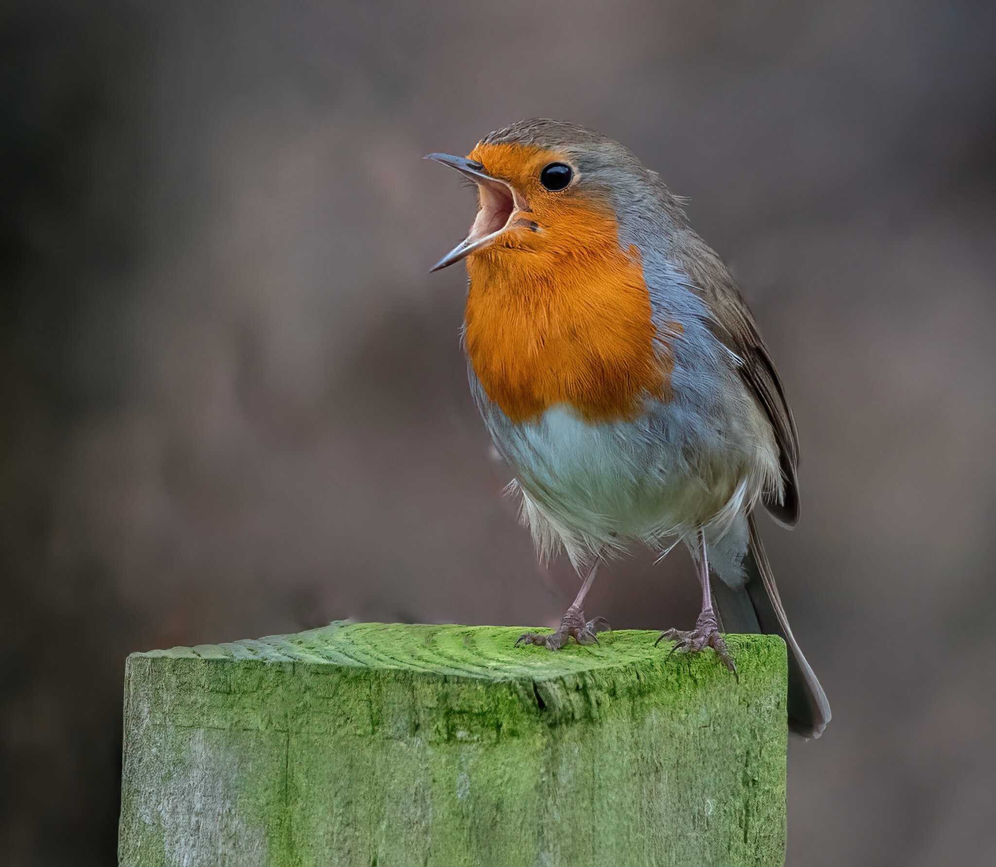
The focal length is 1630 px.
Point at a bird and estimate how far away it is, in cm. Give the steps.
Position in the image: (629, 382)
Opposite edges: (514, 124), (803, 736)
Apparent span = sqrt((803 - 514)^2 + (736 - 124)^2) = 677 px
Real span: about 13.3 cm
Distance from the camera = focal length * real span / apparent span = 1630 * 13.3 / 677 = 32.0 cm
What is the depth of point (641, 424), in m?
0.313
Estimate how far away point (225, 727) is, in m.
0.230
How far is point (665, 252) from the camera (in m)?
0.327
